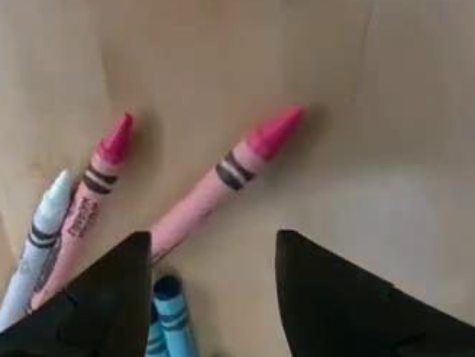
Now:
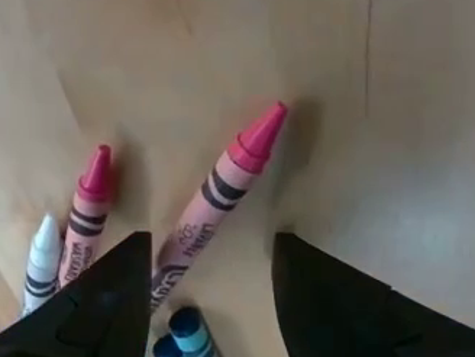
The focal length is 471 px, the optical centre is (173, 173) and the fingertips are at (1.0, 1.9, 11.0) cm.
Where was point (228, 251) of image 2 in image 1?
[224, 225]
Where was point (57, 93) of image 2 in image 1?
[95, 65]
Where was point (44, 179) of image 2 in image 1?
[66, 141]
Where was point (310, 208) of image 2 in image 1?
[304, 193]
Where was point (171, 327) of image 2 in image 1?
[155, 290]
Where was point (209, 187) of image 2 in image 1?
[222, 167]
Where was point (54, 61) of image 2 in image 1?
[98, 37]
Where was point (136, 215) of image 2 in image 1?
[145, 181]
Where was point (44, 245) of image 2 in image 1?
[55, 198]
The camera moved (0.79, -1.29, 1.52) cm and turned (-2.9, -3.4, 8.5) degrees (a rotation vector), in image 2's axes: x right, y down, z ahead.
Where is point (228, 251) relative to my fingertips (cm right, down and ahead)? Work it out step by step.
Match in image 1: (224, 225)
Lens distortion: small
Without the rotation = (224, 225) rotated by (2.9, 3.4, -8.5) degrees = (258, 191)
Parallax in y = 191 - 251 = -60 px
Pixels from centre = 191 - 173 = 18 px
Depth = (focal length × move down - pixels from centre × move ahead) / parallax = (471 × (-1.29) - 18 × 1.52) / (-60) = (-607.59 - 27.36) / (-60) = -634.95 / (-60) = 10.6 cm
Right of the camera = (x - centre x) × depth / focal length = (228 - 173) × 10.6 / 471 = 1.2 cm
Down from the camera = (y - centre y) × depth / focal length = (251 - 173) × 10.6 / 471 = 1.8 cm
Offset = (right, down, depth) - fingertips = (1.2, 1.8, 10.6) - (1.0, 1.9, 11.0) = (0.2, -0.1, -0.4) cm
Between the fingers? yes
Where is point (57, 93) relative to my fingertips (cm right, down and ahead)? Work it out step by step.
Match in image 1: (95, 65)
Lens distortion: small
Without the rotation = (95, 65) rotated by (2.9, 3.4, -8.5) degrees = (106, 52)
Parallax in x = 106 - 57 = 49 px
Pixels from centre = 106 - 173 = -67 px
Depth = (focal length × move right - pixels from centre × move ahead) / parallax = (471 × 0.79 - (-67) × 1.52) / 49 = (372.09 - (-101.84)) / 49 = 473.93 / 49 = 9.7 cm
Right of the camera = (x - centre x) × depth / focal length = (57 - 173) × 9.7 / 471 = -2.4 cm
Down from the camera = (y - centre y) × depth / focal length = (93 - 173) × 9.7 / 471 = -1.6 cm
Offset = (right, down, depth) - fingertips = (-2.4, -1.6, 9.7) - (1.0, 1.9, 11.0) = (-3.4, -3.5, -1.3) cm
Between the fingers? no
